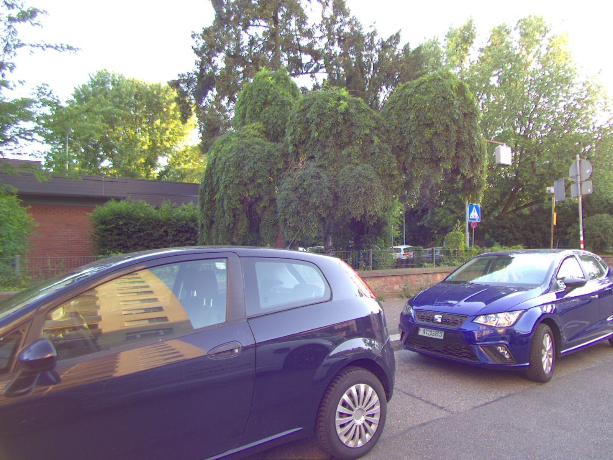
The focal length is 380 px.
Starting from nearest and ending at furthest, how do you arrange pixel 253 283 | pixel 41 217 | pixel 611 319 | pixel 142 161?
pixel 253 283, pixel 611 319, pixel 41 217, pixel 142 161

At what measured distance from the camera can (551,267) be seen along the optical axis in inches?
190

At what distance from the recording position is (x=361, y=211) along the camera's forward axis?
934 cm

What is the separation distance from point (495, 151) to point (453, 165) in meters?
10.5

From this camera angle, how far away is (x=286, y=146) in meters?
10.2

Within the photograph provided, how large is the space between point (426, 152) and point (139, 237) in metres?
10.2

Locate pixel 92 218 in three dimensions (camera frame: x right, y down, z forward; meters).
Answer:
(-7.39, -0.38, 12.99)

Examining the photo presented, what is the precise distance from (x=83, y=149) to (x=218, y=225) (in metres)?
49.3

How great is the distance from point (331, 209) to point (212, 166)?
145 inches

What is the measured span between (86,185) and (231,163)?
26.3ft

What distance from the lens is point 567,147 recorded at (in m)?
27.4

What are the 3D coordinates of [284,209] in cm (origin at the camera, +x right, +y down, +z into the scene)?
(-54, -46, 899)

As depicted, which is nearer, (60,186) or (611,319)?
(611,319)

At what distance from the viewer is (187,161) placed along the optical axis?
4758cm

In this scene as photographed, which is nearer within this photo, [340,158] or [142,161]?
[340,158]

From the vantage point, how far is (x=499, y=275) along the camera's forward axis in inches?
240

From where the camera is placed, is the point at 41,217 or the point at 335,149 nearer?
the point at 335,149

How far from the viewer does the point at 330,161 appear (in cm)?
947

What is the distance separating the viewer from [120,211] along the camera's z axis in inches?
519

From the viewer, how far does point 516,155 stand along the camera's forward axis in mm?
27559

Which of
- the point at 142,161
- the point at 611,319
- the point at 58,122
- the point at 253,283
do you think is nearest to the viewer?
the point at 253,283

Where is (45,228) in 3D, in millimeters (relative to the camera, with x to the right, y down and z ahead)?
(-10025, -71, 14432)

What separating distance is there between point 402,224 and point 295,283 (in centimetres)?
3814
